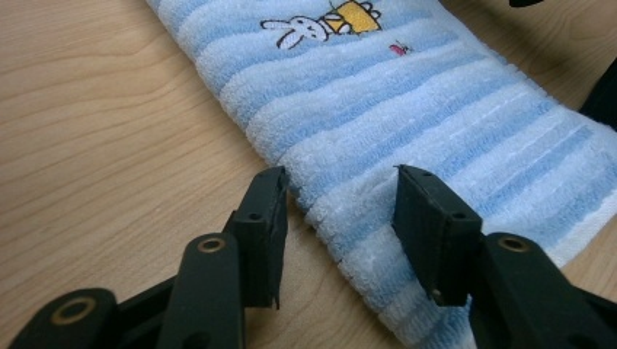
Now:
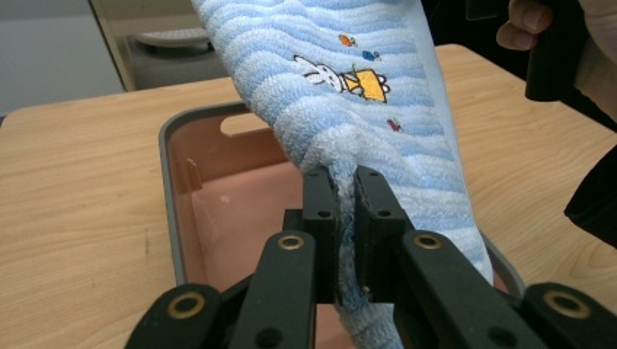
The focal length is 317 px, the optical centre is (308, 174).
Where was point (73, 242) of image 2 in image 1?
out of view
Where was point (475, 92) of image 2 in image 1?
out of view
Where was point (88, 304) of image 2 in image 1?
out of view
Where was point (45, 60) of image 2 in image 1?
out of view
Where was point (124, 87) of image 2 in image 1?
out of view
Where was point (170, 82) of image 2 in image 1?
out of view
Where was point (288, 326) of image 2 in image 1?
on the gripper
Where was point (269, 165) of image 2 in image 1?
out of view
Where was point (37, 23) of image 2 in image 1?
out of view
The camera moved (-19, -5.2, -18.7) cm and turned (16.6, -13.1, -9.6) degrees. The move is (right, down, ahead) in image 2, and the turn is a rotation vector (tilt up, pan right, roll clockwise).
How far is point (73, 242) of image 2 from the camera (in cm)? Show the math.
Match in image 1: out of view, so can't triangulate
Depth by eye: about 28.8 cm
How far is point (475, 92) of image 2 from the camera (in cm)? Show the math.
Match in image 1: out of view, so can't triangulate
Depth by eye: about 53.1 cm
